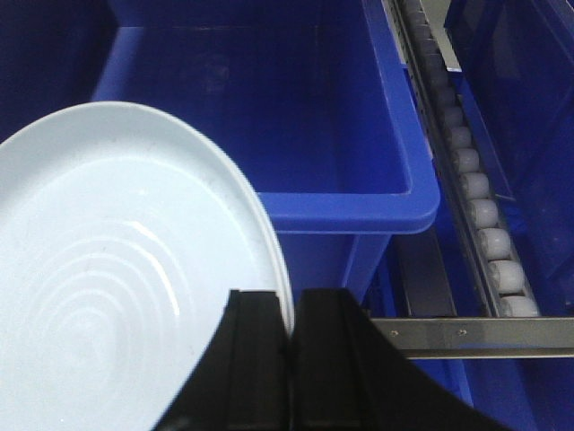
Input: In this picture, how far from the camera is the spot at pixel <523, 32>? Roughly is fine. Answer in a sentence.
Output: The depth at the spot at pixel <523, 32> is 44 cm.
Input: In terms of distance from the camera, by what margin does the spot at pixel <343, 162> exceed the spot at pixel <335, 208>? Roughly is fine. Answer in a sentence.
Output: The additional distance from the camera to the spot at pixel <343, 162>, beyond the spot at pixel <335, 208>, is 21 cm.
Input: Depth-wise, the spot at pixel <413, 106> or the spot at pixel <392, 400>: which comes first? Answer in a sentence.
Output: In this photo, of the spot at pixel <413, 106> and the spot at pixel <392, 400>, the one closer to the camera is the spot at pixel <392, 400>.
